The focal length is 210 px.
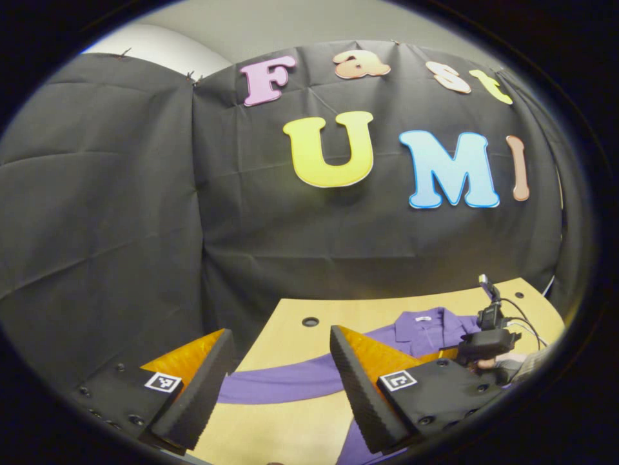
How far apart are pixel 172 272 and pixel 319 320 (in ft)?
2.181

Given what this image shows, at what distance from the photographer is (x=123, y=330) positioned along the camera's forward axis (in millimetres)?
447

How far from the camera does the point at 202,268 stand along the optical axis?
3.058 ft

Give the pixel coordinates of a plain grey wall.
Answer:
[283, 28]

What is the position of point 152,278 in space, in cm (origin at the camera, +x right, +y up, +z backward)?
(-63.6, -21.6, -64.6)

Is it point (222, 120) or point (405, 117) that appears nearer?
point (405, 117)

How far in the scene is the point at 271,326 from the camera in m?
0.633

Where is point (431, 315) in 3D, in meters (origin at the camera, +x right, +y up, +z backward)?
(0.407, -0.298, -0.538)

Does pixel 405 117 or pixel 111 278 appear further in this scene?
pixel 405 117

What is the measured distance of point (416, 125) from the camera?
60.8cm

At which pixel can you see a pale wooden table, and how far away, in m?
[289,323], 0.653 m

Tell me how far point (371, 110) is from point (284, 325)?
0.960m

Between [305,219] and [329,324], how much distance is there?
0.440 m

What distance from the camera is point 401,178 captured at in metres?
0.662

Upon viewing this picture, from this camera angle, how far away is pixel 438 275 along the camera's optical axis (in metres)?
0.670

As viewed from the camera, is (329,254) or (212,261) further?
(212,261)

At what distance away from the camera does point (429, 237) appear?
658 millimetres

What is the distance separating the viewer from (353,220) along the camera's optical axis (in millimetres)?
730

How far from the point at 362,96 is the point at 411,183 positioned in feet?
1.468
